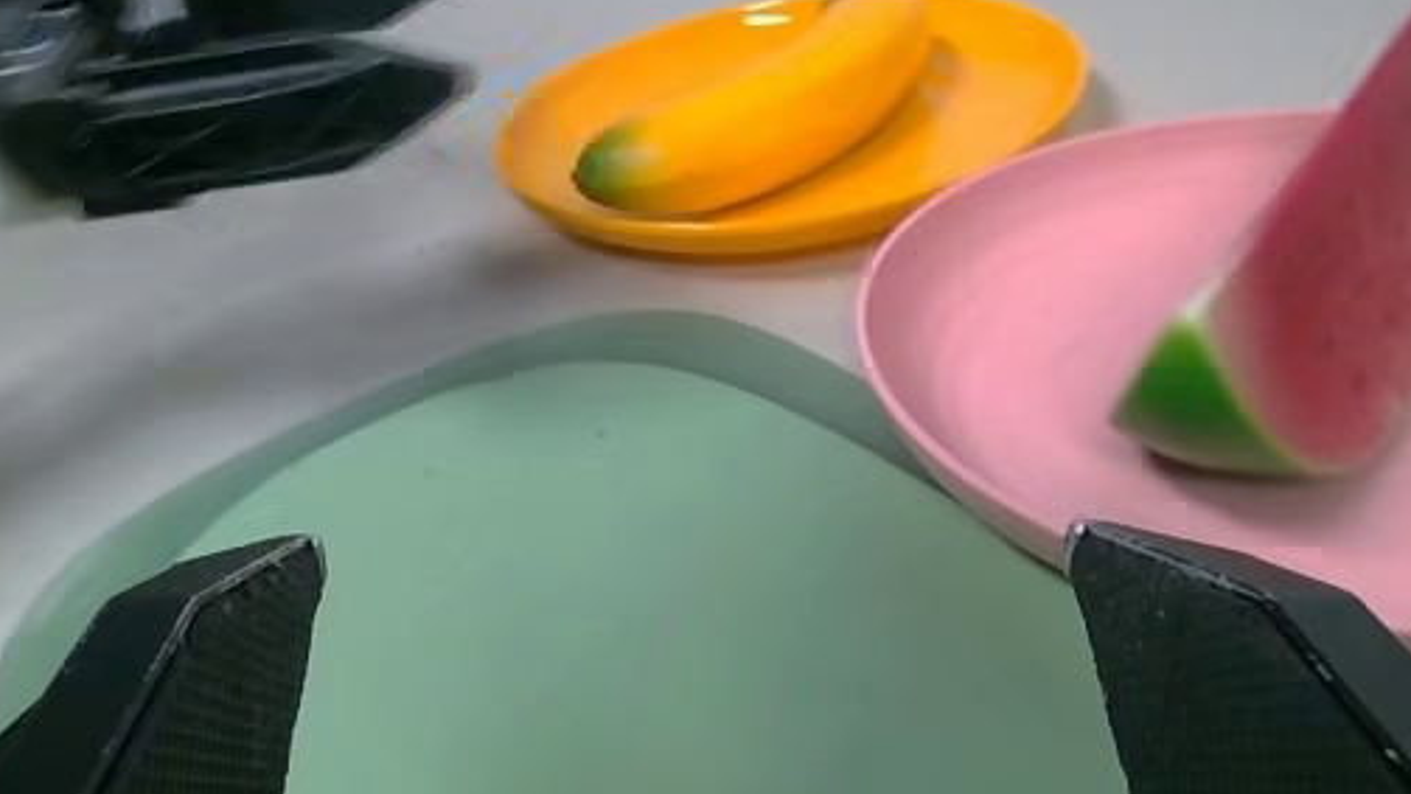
* **the banana - width:** 3.8 centimetres
* **sensor-to-banana distance:** 32.9 centimetres
